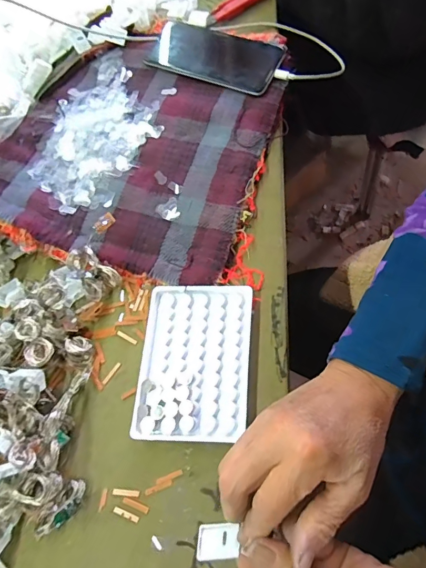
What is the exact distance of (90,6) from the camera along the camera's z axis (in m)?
0.528

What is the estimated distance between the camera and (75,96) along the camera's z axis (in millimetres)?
498

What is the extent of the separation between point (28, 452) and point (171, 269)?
180mm

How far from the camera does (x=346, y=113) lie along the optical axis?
26.09 inches

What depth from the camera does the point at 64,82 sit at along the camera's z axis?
1.690ft

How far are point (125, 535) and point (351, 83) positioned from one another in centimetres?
64.3

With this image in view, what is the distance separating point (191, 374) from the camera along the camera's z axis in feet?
1.185

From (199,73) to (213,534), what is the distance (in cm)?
45.0

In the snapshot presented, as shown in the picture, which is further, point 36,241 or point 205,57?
point 205,57

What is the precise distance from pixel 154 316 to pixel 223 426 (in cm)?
11.6

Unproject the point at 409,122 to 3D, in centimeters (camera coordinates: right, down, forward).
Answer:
(35.1, -28.8, 65.7)

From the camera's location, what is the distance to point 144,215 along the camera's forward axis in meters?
0.421

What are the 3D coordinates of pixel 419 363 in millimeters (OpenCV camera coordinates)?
(145, 55, 272)

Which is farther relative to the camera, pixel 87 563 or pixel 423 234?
pixel 87 563

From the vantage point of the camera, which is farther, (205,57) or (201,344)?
(205,57)

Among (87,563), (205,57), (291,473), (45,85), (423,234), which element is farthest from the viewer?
(45,85)

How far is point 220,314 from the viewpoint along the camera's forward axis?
373 mm

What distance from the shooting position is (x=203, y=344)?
0.369 m

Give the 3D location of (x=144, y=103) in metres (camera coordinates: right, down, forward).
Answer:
(-0.076, -0.213, 0.475)

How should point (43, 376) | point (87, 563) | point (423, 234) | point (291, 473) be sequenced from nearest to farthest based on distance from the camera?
point (291, 473), point (423, 234), point (87, 563), point (43, 376)

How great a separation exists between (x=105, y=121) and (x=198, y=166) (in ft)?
0.419

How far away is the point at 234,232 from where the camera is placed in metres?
0.397

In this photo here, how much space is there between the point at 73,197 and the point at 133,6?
0.286 meters
